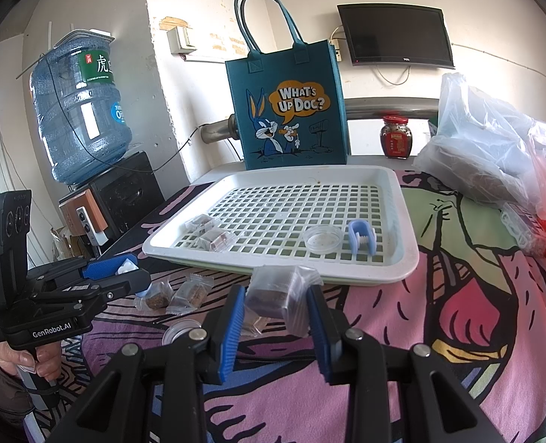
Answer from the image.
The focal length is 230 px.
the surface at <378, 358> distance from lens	2.3 in.
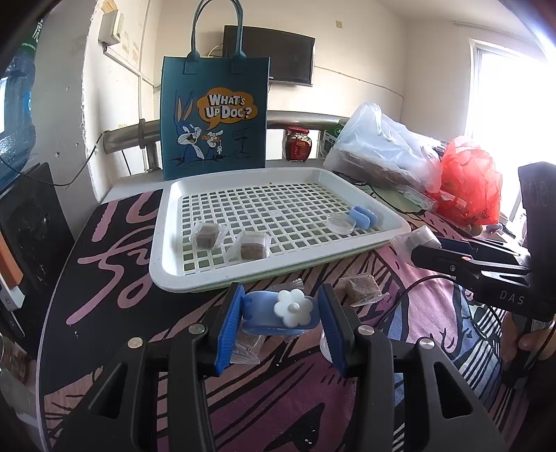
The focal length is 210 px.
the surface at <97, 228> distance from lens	9.9 in.
